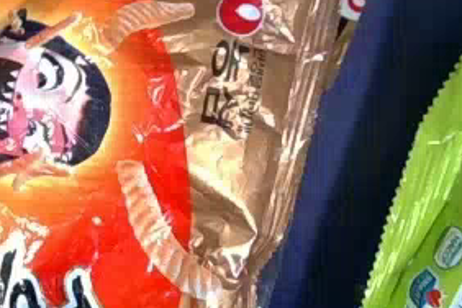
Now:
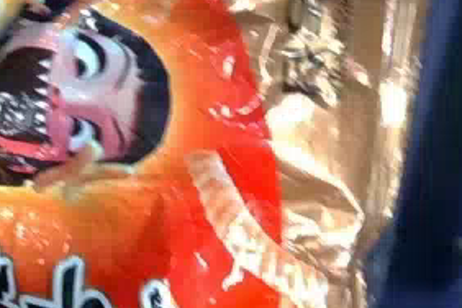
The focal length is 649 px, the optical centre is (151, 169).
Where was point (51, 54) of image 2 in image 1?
[20, 66]
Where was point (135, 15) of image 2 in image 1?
[91, 44]
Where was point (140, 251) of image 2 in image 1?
[69, 241]
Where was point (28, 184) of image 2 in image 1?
out of view
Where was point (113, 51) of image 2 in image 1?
[70, 70]
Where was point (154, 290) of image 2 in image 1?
[77, 277]
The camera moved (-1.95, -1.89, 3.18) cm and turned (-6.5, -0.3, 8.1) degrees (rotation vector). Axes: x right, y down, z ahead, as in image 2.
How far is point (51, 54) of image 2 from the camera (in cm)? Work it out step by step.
Same point in image 1: (20, 66)
Lens distortion: small
With the camera's turn undone = (20, 66) rotated by (6.5, 0.3, -8.1) degrees = (2, 9)
Disparity in x = 2 - 51 = -49 px
Pixels from centre = 2 - 151 = -149 px
Depth = (focal length × move right - pixels from centre × move ahead) / disparity = (649 × (-1.95) - (-149) × 3.18) / (-49) = (-1265.55 - (-473.82)) / (-49) = -791.73 / (-49) = 16.2 cm
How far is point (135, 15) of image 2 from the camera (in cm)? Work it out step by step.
Same point in image 1: (91, 44)
Lens distortion: small
With the camera's turn undone = (91, 44) rotated by (6.5, 0.3, -8.1) degrees = (70, -24)
Disparity in x = 70 - 135 = -65 px
Pixels from centre = 70 - 151 = -81 px
Depth = (focal length × move right - pixels from centre × move ahead) / disparity = (649 × (-1.95) - (-81) × 3.18) / (-65) = (-1265.55 - (-257.58)) / (-65) = -1007.97 / (-65) = 15.5 cm
